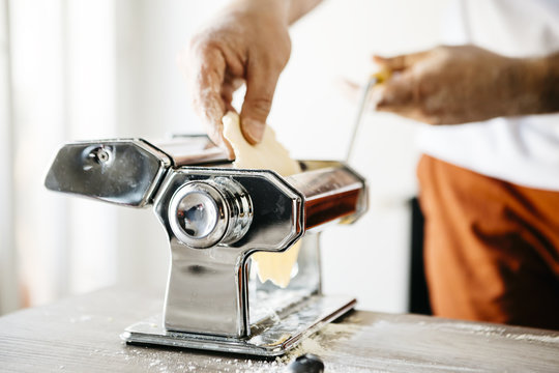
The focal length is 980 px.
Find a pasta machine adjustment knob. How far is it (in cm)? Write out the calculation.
Pixel: (210, 212)
Opposite edges: (169, 220), (252, 205)
Apparent size = √((252 - 169)² + (220 - 205)²) = 84 px
True size ≈ 5.7 cm
Distance = focal length · true size / apparent size = 980 · 5.7 / 84 = 66.5 cm
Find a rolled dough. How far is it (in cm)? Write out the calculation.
Pixel: (275, 164)
Opposite edges: (236, 114), (284, 286)
Apparent size = √((284 - 236)² + (286 - 114)²) = 179 px
True size ≈ 13.2 cm
Distance = focal length · true size / apparent size = 980 · 13.2 / 179 = 72.3 cm
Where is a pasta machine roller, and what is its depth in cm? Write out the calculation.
Pixel: (222, 235)
Opposite edges: (66, 145), (346, 310)
Apparent size = √((346 - 66)² + (310 - 145)²) = 325 px
True size ≈ 23.0 cm
Distance = focal length · true size / apparent size = 980 · 23.0 / 325 = 69.4 cm
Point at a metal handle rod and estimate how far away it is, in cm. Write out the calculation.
Pixel: (360, 114)
Opposite edges: (346, 162), (372, 76)
Apparent size = √((372 - 346)² + (162 - 76)²) = 90 px
True size ≈ 8.3 cm
Distance = focal length · true size / apparent size = 980 · 8.3 / 90 = 90.4 cm
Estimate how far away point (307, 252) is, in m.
0.799
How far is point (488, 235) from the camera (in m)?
1.149
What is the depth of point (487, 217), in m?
1.141
